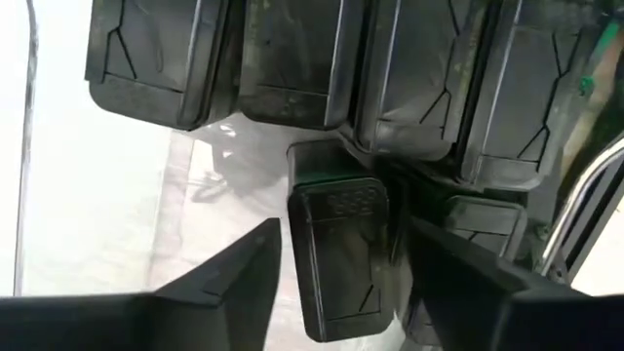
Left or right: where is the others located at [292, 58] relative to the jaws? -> left
